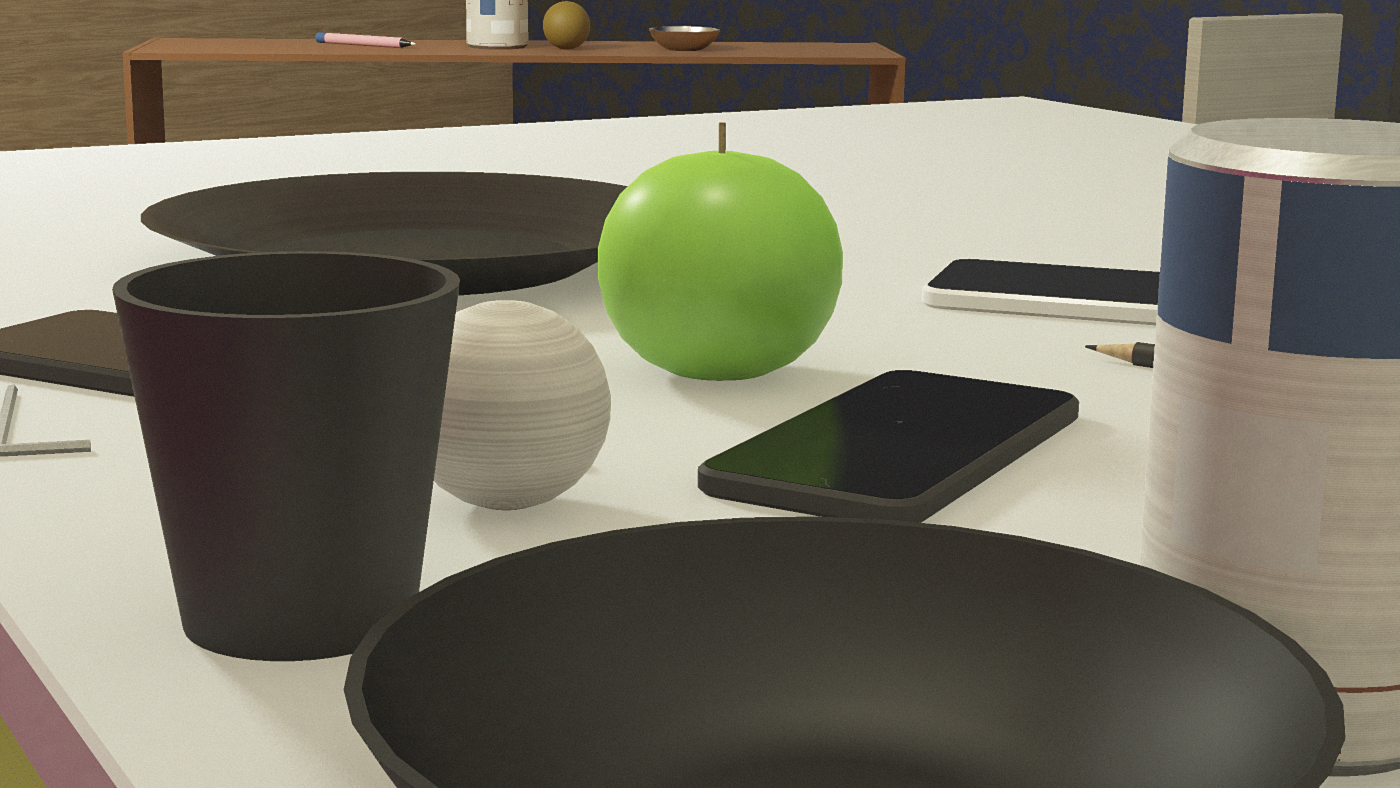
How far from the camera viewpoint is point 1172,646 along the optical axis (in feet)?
1.314

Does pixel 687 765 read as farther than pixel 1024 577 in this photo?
No

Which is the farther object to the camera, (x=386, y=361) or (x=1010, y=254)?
(x=1010, y=254)

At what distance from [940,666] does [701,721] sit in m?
0.050

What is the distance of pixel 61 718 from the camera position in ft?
1.445

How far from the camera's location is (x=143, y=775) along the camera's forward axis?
1.324 feet

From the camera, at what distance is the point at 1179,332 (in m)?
0.408

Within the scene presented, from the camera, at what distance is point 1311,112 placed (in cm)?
388.3

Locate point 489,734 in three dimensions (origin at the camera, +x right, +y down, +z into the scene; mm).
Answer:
(-39, 63, 385)

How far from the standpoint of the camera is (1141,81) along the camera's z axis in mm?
4160

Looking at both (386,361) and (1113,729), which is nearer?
(1113,729)

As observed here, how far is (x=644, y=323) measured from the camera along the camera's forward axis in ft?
2.259

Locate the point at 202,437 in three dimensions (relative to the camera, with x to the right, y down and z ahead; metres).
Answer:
(-0.105, 0.009, 0.444)

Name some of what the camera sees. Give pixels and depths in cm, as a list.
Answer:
- cup (290, 438): 44.2 cm
- plate (406, 221): 98.3 cm

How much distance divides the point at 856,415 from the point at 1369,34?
347.7 centimetres

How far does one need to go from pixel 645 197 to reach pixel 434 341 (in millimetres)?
241

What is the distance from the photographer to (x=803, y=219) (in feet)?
2.252

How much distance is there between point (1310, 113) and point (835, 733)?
145.08 inches
